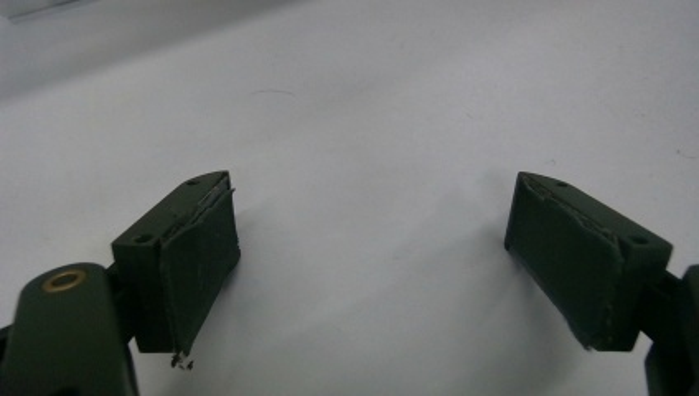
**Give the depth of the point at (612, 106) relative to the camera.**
The camera is separated from the point at (612, 106) by 12.8cm.

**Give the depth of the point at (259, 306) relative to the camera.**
The camera is separated from the point at (259, 306) by 9.6cm.

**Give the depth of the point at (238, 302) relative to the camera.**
The camera is separated from the point at (238, 302) by 9.6cm.

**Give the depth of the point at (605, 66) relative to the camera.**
The camera is separated from the point at (605, 66) by 13.7cm.

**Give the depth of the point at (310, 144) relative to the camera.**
The camera is separated from the point at (310, 144) by 11.8cm.

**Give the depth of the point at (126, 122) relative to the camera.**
The camera is separated from the point at (126, 122) by 12.1cm.

